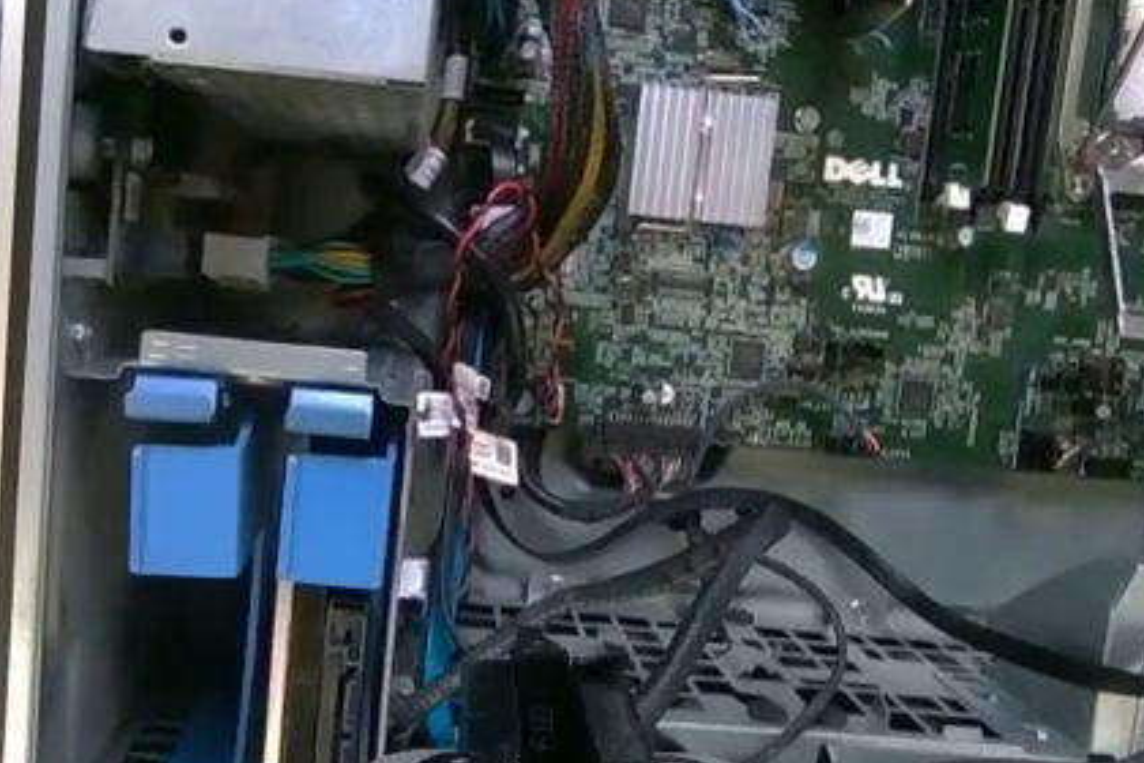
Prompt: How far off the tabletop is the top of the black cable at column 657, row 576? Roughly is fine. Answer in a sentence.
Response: Its top is 5 in up.

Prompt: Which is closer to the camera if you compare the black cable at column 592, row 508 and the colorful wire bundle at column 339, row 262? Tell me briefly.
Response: The colorful wire bundle.

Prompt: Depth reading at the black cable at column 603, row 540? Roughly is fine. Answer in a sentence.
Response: It's 14 in away.

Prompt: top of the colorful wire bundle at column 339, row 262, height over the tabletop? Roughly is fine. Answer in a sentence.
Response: Its top is 3 in up.

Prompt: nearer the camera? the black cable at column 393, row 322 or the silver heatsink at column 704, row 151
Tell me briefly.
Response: Should be the black cable.

